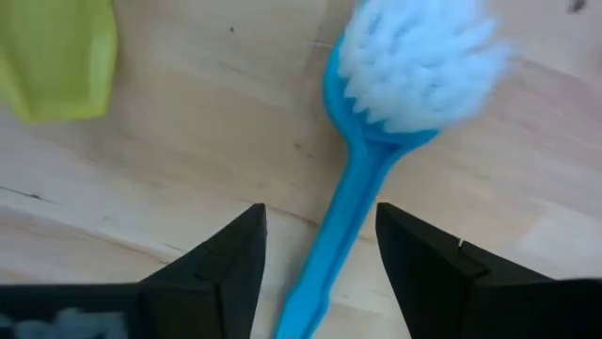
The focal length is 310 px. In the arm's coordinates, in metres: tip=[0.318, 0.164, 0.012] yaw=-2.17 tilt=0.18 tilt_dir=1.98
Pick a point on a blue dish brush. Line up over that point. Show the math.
Blue dish brush: pixel (415, 67)
Going straight down, the gripper lands at: (329, 198)
Error right in the image ≈ 0.021 m
Error up in the image ≈ 0.052 m
Image right, in the arm's axes = (cos(yaw), sin(yaw)) = (cos(-2.17), sin(-2.17)) = (-0.564, -0.826)
Image up, in the arm's axes = (-sin(yaw), cos(yaw)) = (0.826, -0.564)
Move = error right × image right + error up × image up = 0.021 × (-0.564, -0.826) + 0.052 × (0.826, -0.564) = (0.031, -0.047) m
Goal = tip + move = (0.318, 0.164) + (0.031, -0.047) = (0.349, 0.117) m
Distance to move = √(0.031² + (-0.047)²) = 0.056 m
Lined up to begin with (within 0.02 m)? 0.056 ≥ 0.02, so no
